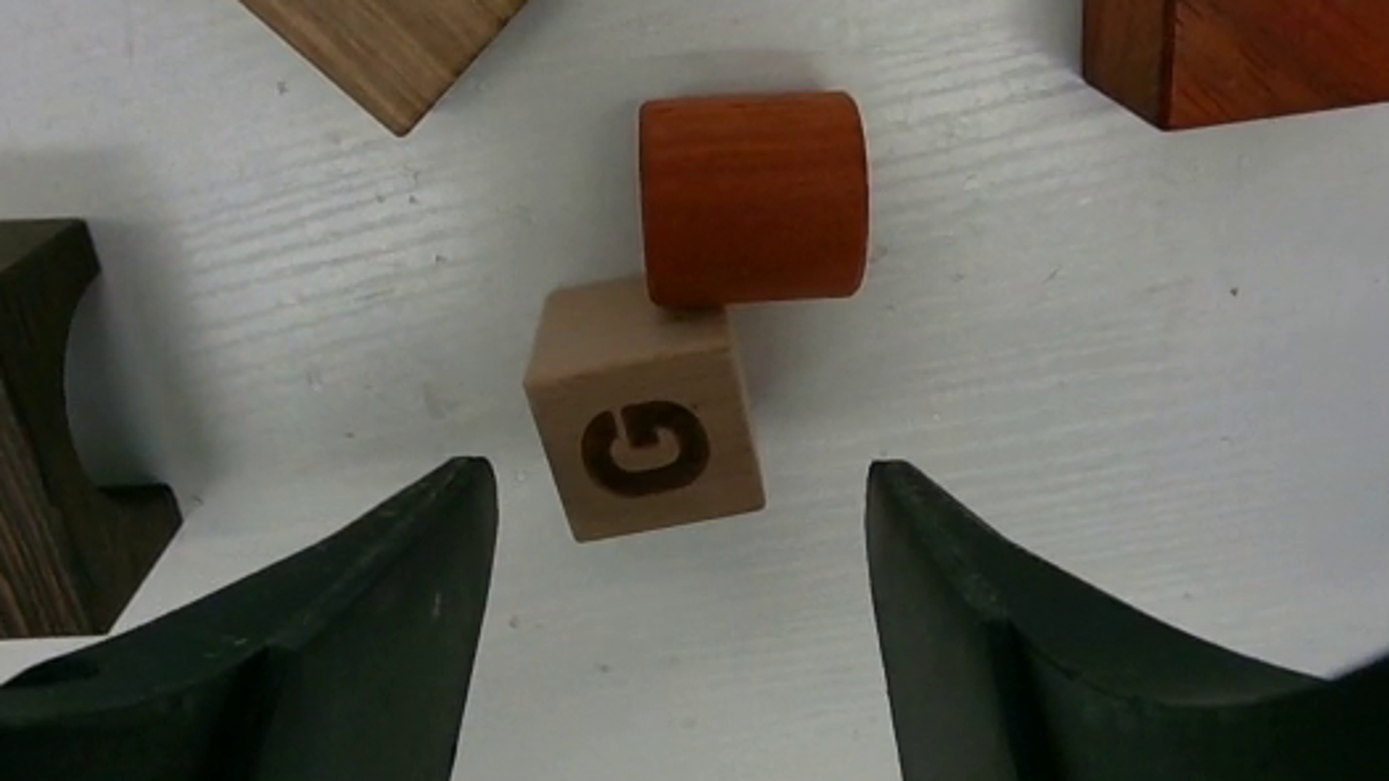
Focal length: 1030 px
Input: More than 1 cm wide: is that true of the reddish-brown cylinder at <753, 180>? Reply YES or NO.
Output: YES
